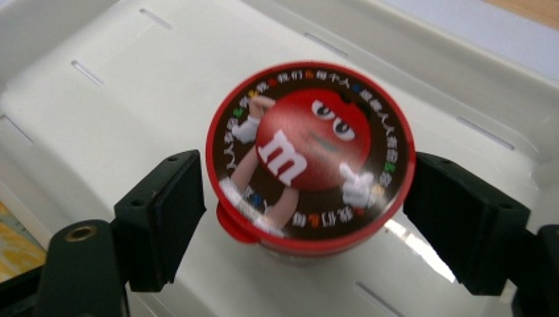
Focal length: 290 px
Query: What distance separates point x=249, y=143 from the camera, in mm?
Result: 94mm from the camera.
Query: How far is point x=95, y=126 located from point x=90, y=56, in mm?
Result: approx 60mm
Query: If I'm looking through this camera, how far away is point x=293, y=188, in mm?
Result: Roughly 87mm from the viewpoint.
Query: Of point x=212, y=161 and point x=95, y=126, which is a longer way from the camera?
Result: That would be point x=95, y=126.
